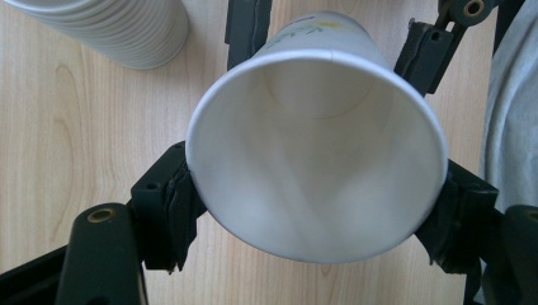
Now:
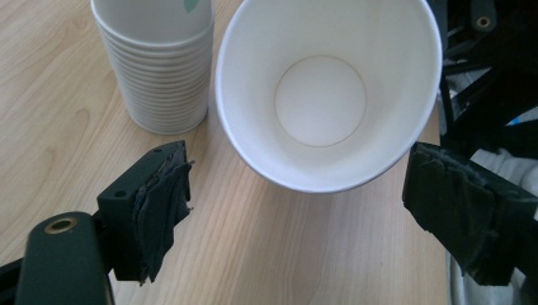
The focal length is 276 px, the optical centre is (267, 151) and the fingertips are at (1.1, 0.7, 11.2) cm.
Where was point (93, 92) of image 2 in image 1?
[57, 39]
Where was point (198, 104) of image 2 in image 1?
[177, 26]
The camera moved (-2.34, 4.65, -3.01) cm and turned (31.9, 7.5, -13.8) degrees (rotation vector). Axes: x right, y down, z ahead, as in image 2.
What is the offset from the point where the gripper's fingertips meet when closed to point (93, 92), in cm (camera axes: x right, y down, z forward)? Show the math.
Match in image 1: (57, 39)
Lens distortion: small
Corrected for the turn = (57, 39) rotated by (-31.9, -7.5, 13.8) degrees = (38, 144)
Disparity in x = 38 − 93 = -55 px
Pixels from centre = 38 − 267 = -229 px
Depth = (focal length × move right − pixels from centre × move ahead) ÷ disparity = (276 × (-2.34) − (-229) × (-3.01)) ÷ (-55) = (-645.84 − 689.29) ÷ (-55) = -1335.13 ÷ (-55) = 24.3 cm
Right of the camera ≈ -15.5 cm
Down from the camera ≈ -5.3 cm
Offset = (right, down, depth) − fingertips = (-15.5, -5.3, 24.3) − (1.1, 0.7, 11.2) = (-16.6, -6.0, 13.1) cm
Would the fingertips close on that exact spot? no
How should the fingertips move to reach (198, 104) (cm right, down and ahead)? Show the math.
Match in image 1: (177, 26)
Lens distortion: small
Corrected for the turn = (177, 26) rotated by (-31.9, -7.5, 13.8) degrees = (159, 164)
Disparity in y = 164 − 104 = 60 px
Pixels from centre = 164 − 151 = 13 px
Depth = (focal length × move down − pixels from centre × move ahead) ÷ disparity = (276 × 4.65 − 13 × (-3.01)) ÷ 60 = (1283.4 − (-39.13)) ÷ 60 = 1322.53 ÷ 60 = 22.0 cm
Right of the camera = (x − centre x) × depth ÷ focal length = (198 − 267) × 22.0 ÷ 276 = -5.5 cm
Down from the camera = (y − centre y) × depth ÷ focal length = (104 − 151) × 22.0 ÷ 276 = -3.7 cm
Offset = (right, down, depth) − fingertips = (-5.5, -3.7, 22.0) − (1.1, 0.7, 11.2) = (-6.6, -4.4, 10.8) cm
Would the fingertips close on that exact spot? no
